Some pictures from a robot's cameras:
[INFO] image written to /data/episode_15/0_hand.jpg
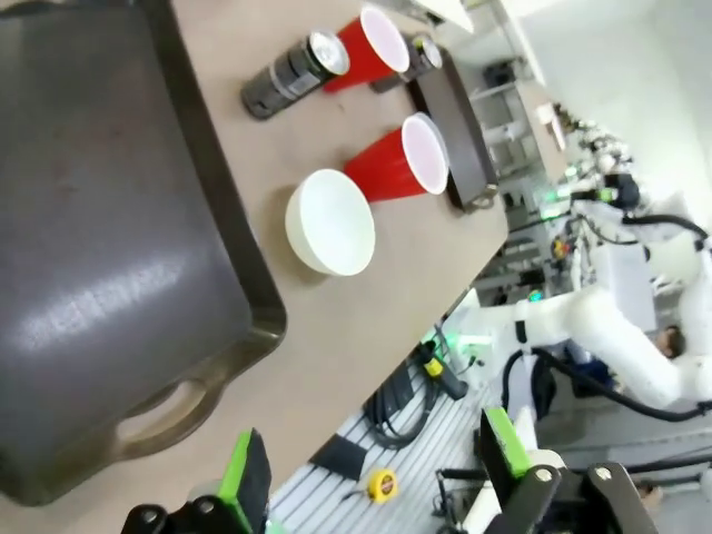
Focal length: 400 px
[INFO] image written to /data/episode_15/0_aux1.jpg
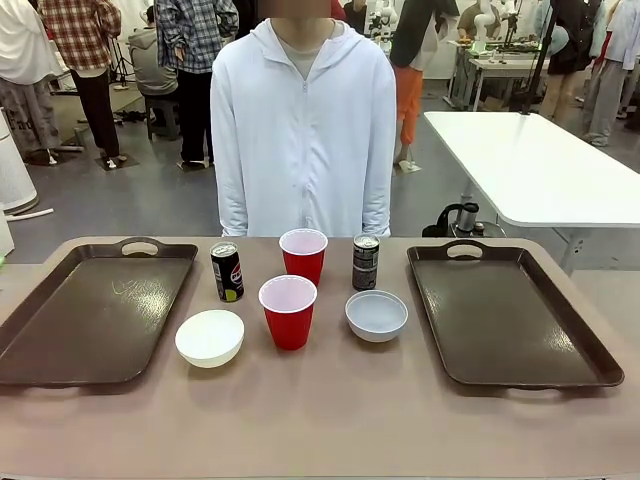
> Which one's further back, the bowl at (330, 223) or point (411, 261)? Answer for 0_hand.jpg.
point (411, 261)
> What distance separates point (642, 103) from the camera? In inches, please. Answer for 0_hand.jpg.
130.2 inches
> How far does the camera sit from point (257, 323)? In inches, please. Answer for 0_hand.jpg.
14.1 inches
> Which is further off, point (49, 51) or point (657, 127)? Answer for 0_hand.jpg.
point (657, 127)
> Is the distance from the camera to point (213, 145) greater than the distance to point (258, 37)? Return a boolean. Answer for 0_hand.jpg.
false
